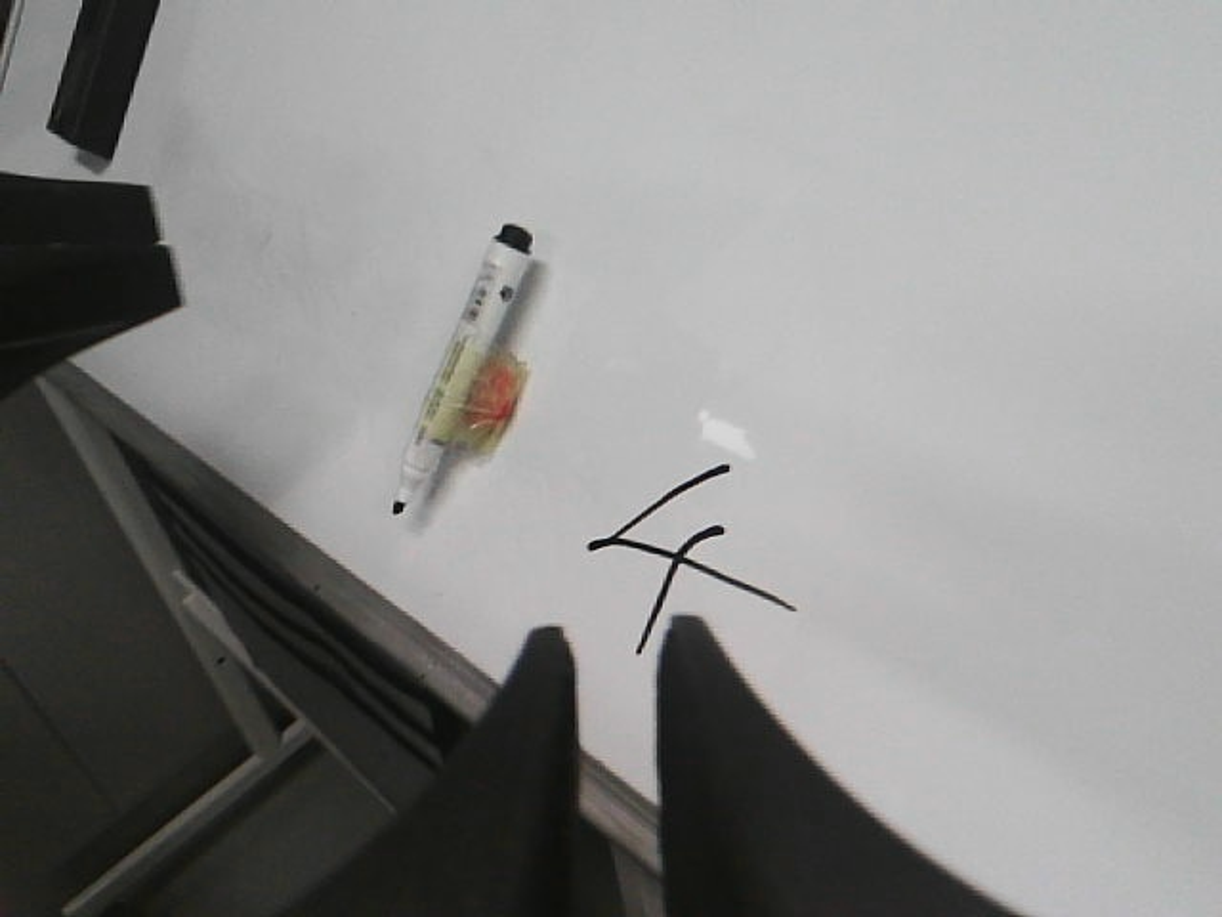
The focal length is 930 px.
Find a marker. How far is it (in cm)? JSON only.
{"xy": [506, 258], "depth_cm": 36.4}
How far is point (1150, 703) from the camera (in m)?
0.241
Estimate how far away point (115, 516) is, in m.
1.062
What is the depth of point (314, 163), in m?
0.492
